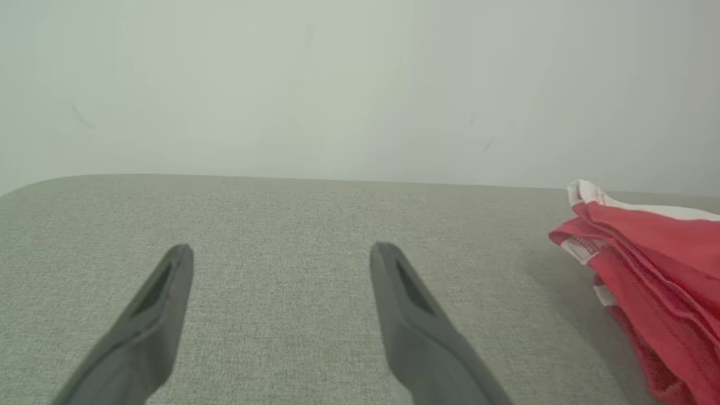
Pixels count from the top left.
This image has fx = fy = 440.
Query: Compared with the point at (622,325), is the point at (360,199) closer to the camera? (Y/N)
Result: N.
Query: Tell me: the point at (376,89) or the point at (242,219), which is nearer the camera?
Result: Going with the point at (242,219).
Query: How much distance separates the camera from the point at (356,72)? Use mm. No need to be exact.
Result: The camera is 621 millimeters from the point at (356,72).
